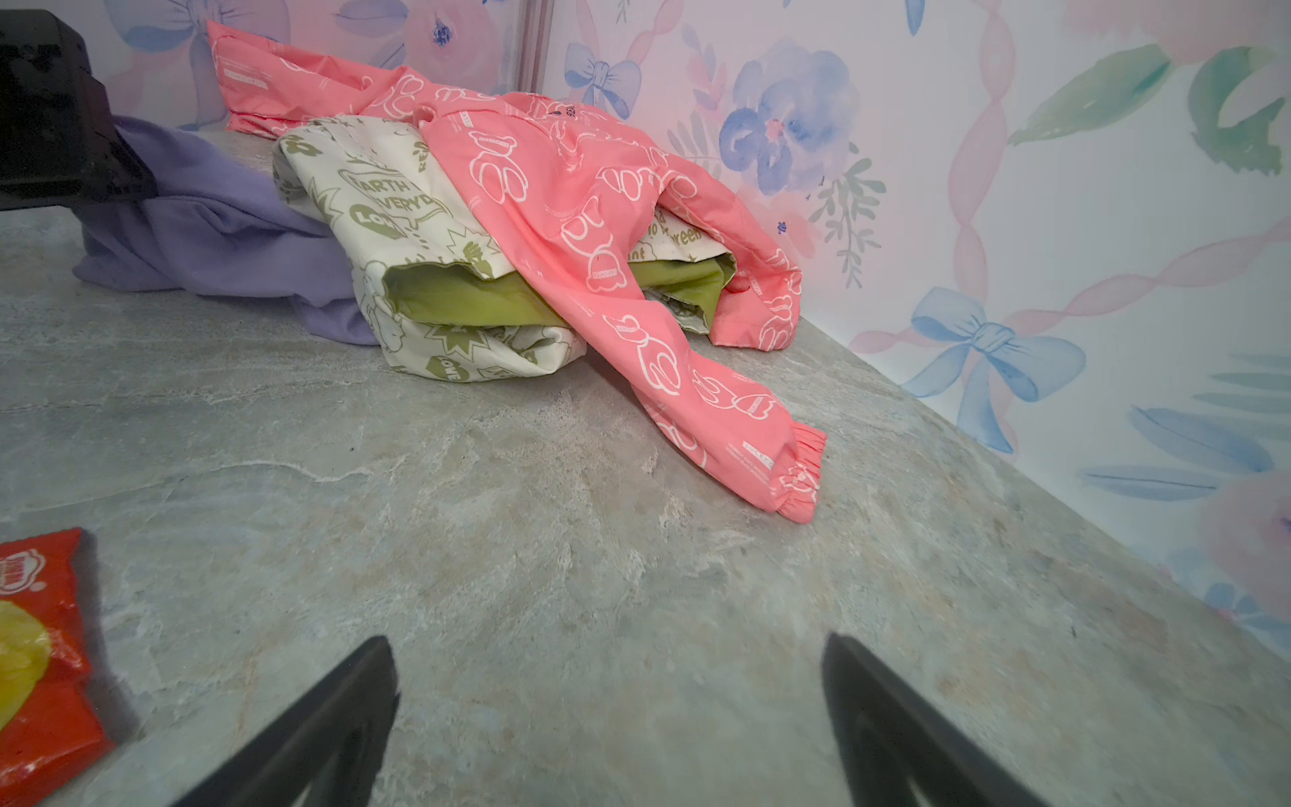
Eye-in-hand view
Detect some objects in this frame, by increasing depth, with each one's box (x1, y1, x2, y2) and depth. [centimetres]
1. green printed garment: [274, 116, 734, 381]; 25.2 cm
2. purple cloth: [73, 117, 378, 345]; 28.3 cm
3. pink printed garment: [208, 22, 826, 523]; 32.8 cm

